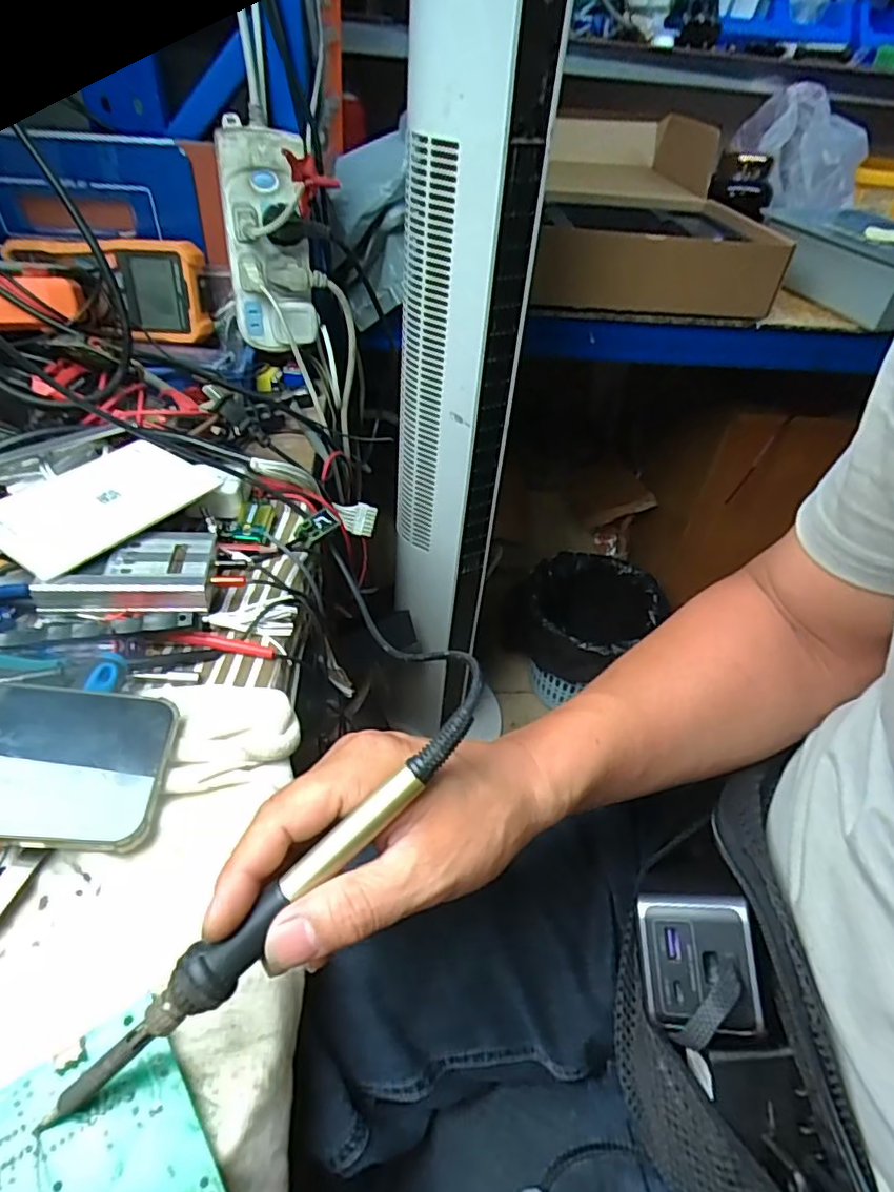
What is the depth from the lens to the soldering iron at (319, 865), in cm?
23.7
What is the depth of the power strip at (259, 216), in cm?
55.7
